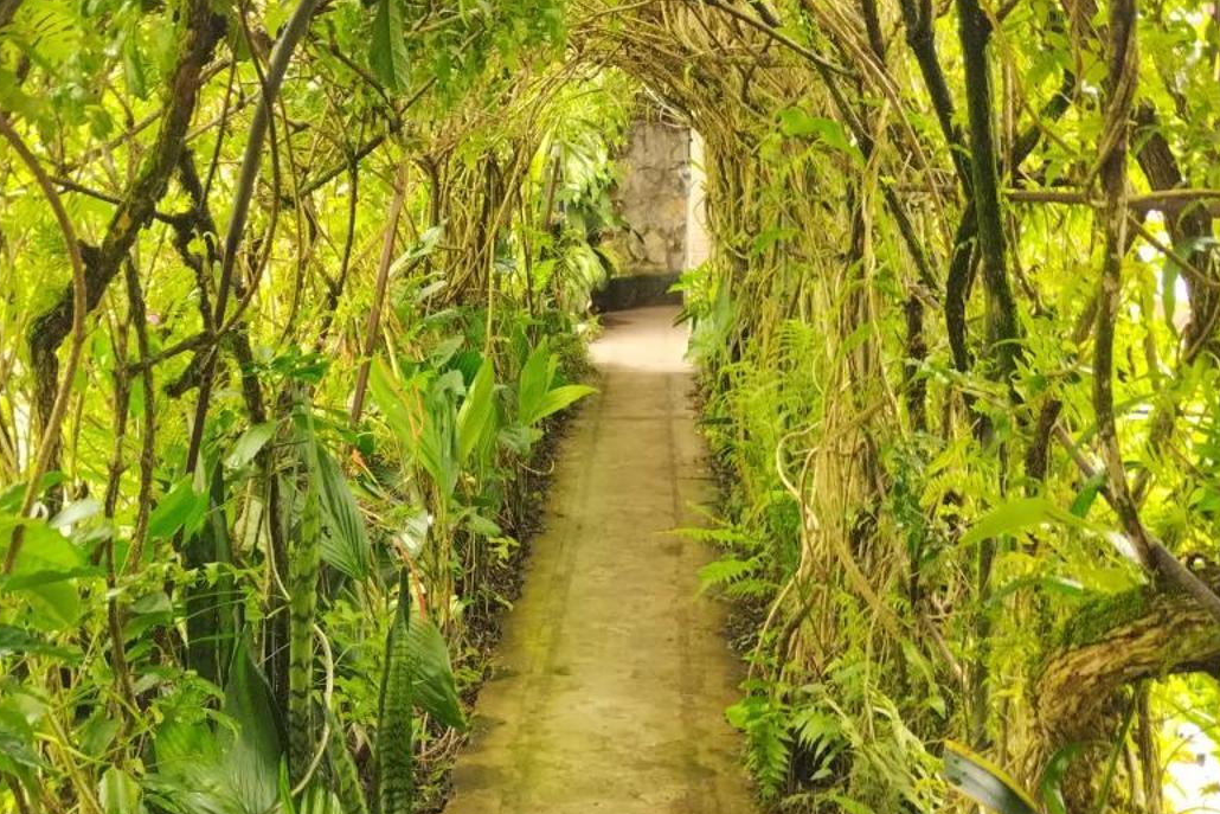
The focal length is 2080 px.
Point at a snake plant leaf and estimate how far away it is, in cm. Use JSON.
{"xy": [300, 604], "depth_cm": 291.9}
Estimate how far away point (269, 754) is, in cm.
284.7
